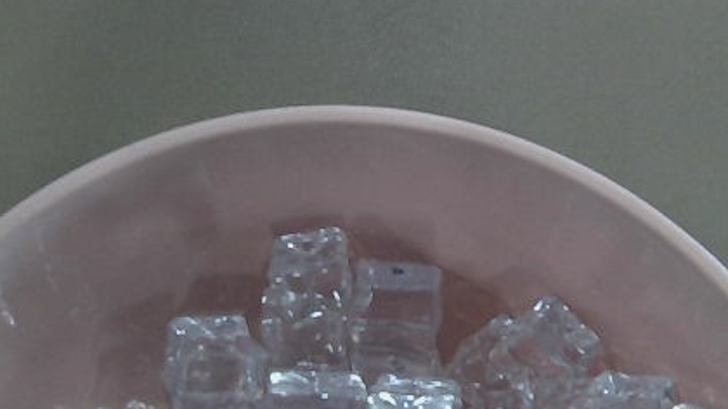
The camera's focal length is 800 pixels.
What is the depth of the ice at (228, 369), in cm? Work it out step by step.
Actual span ~ 2.7 cm
Edge pixels: (165, 369), (266, 369)
Span in the image = 266 - 165 = 101 px
Depth = focal length * actual span / span in the image = 800 * 2.7 / 101 = 21.4 cm
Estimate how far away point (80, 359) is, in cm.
19.6
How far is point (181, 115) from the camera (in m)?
0.257
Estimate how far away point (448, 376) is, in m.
0.213
